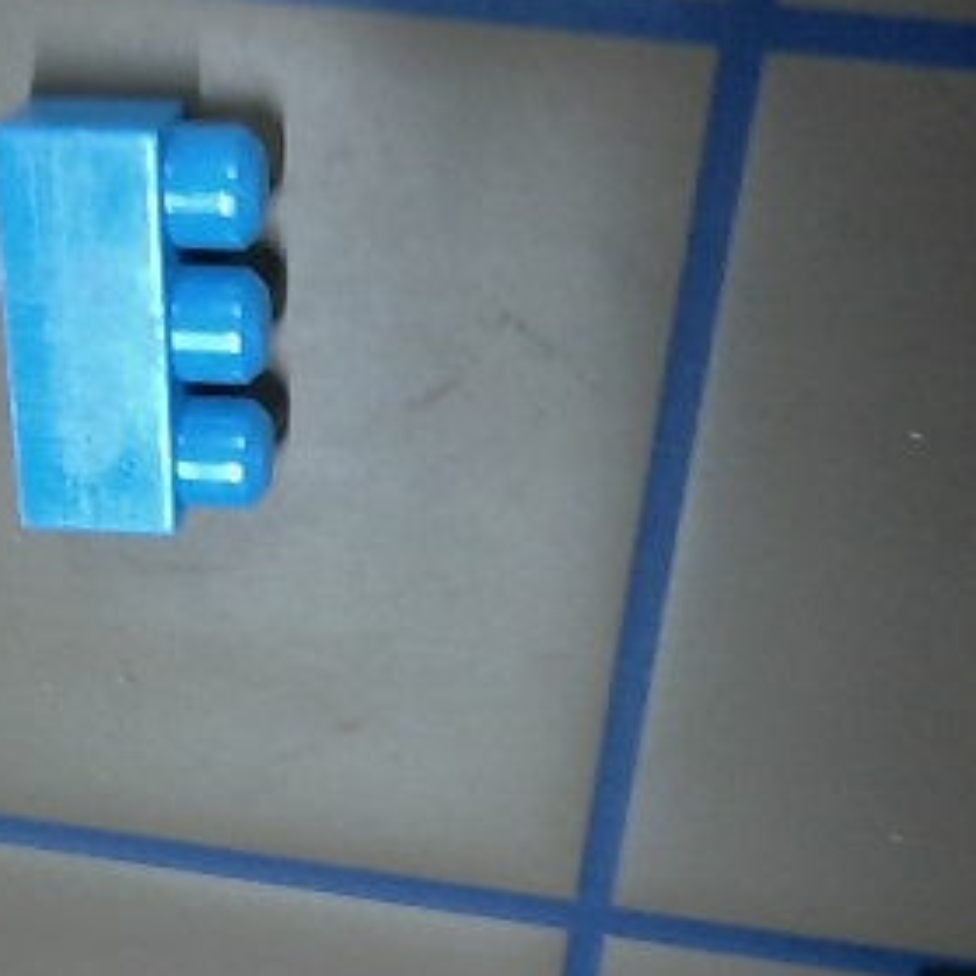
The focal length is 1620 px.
- Longest visible extent of the blue block near 113,190?
a. 5.1 cm
b. 9.8 cm
- b
- Edge to edge, how wide is the blue block near 113,190?
a. 5.9 cm
b. 10.6 cm
- a
- Estimate the camera's range to the blue block near 113,190.
a. 61.0 cm
b. 34.4 cm
- b
